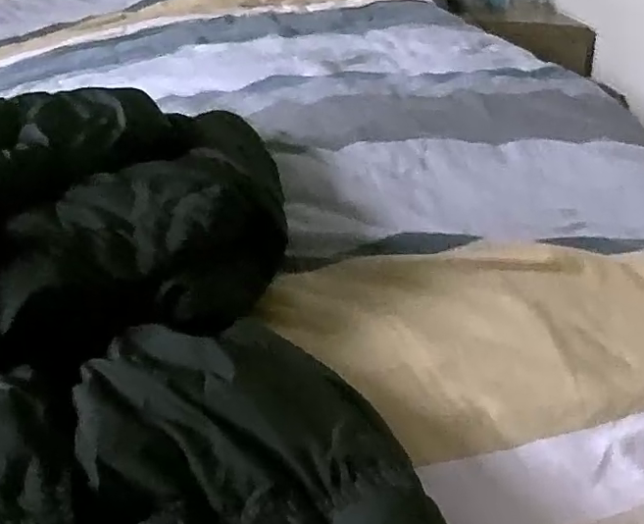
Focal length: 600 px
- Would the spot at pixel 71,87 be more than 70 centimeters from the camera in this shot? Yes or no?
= yes
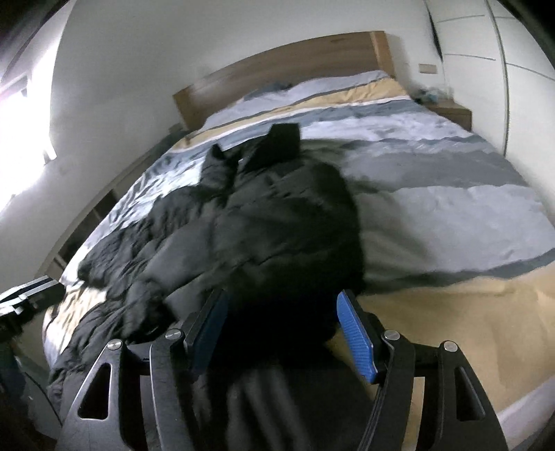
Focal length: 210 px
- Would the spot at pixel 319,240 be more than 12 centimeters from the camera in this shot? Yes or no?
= yes
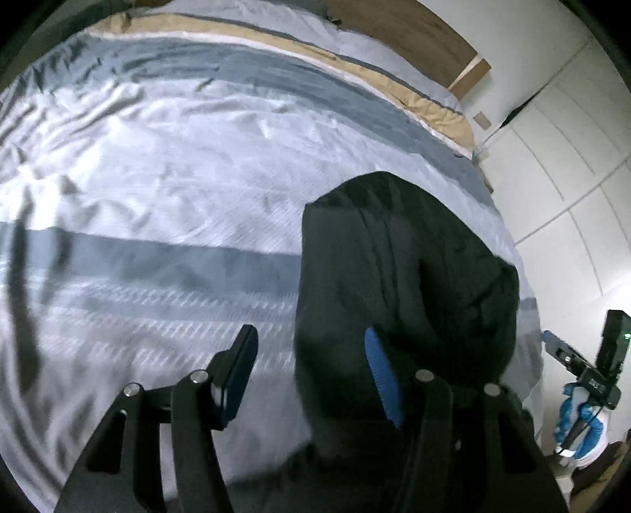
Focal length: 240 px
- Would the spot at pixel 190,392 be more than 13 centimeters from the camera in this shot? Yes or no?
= no
